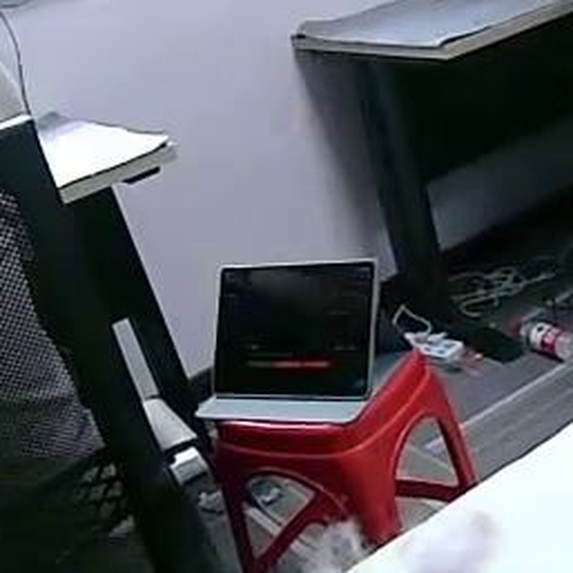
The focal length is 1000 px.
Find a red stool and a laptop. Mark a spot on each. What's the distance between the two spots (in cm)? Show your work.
Red stool: pixel (346, 464), depth ≈ 131.3 cm
Laptop: pixel (295, 326), depth ≈ 136.9 cm
Difference across the image ≈ 20.0 cm
Depth difference = 136.9 - 131.3 = 5.6 cm
Total distance = √(difference across the image² + depth difference²) = √(20.0² + 5.6²) = 20.8 cm
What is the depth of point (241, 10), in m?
2.064
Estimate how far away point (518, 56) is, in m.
2.362
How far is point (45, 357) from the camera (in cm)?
72.6
